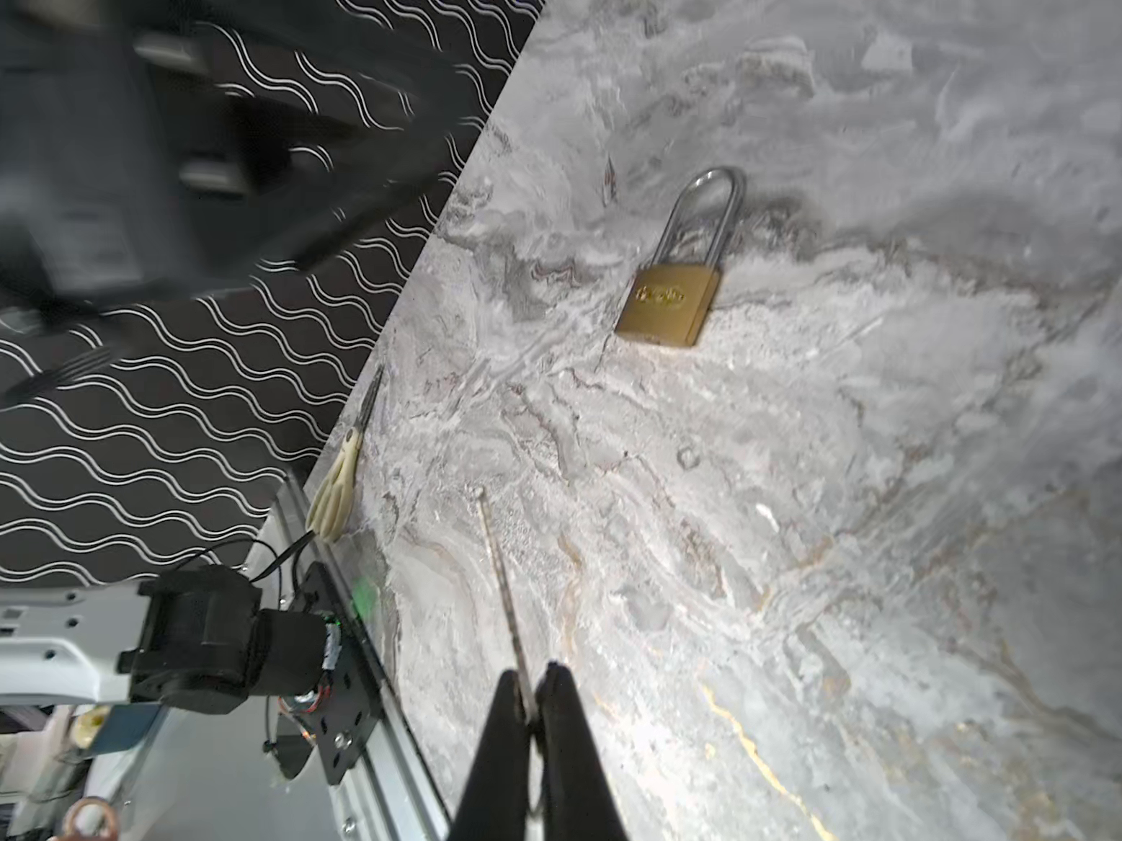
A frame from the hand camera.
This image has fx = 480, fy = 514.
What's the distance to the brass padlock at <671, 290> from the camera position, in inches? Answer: approx. 11.5 in
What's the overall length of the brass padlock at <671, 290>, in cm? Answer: approx. 12.3 cm
